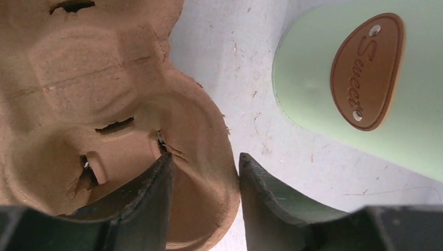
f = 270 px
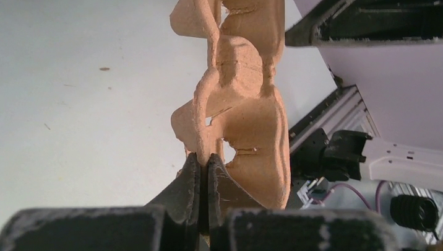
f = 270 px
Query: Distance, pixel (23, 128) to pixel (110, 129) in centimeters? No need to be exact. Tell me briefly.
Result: About 11 cm.
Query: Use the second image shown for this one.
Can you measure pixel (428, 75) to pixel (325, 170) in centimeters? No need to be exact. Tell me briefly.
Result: ~37 cm
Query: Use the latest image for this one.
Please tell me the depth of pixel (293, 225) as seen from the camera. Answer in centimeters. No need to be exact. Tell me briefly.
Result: 3 cm from the camera.
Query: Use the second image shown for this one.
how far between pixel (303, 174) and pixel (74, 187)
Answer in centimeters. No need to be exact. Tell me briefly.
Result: approx 44 cm
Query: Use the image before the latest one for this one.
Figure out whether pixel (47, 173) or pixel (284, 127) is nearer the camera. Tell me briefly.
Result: It looks like pixel (47, 173) is nearer.
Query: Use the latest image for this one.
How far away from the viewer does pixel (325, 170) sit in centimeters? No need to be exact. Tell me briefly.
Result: About 51 cm.
